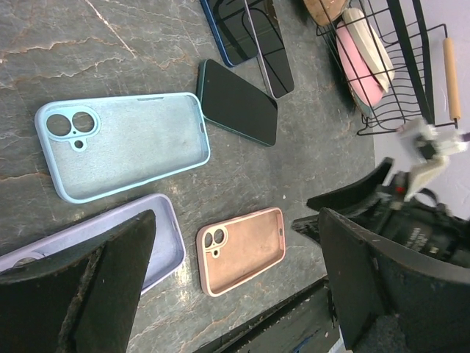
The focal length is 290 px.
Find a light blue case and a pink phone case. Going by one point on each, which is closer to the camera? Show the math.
Light blue case: pixel (139, 140), depth ≈ 26.1 cm
Pink phone case: pixel (239, 248), depth ≈ 34.9 cm
Depths: 26.1 < 34.9
Closer to the camera: light blue case
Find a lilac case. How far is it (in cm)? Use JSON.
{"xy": [169, 253], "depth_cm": 27.4}
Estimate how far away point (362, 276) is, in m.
0.095
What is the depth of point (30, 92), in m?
0.200
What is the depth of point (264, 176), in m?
0.400
